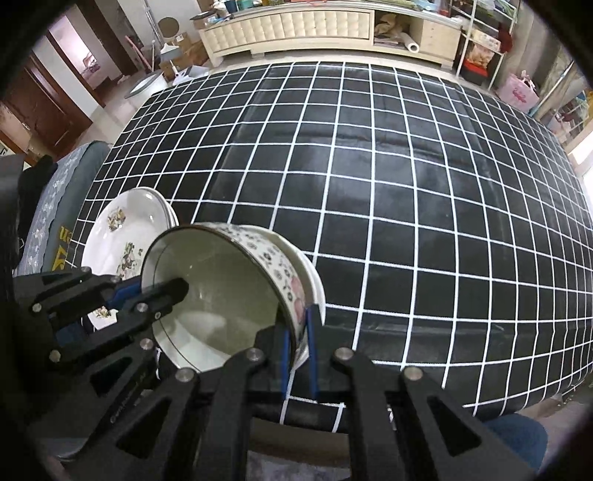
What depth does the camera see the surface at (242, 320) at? 14.5 cm.
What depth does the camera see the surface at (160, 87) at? 105.3 cm.
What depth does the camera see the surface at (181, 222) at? 25.6 cm.
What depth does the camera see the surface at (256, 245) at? 10.4 cm.
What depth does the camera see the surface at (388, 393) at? 6.3 cm.
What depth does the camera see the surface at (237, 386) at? 6.1 cm.
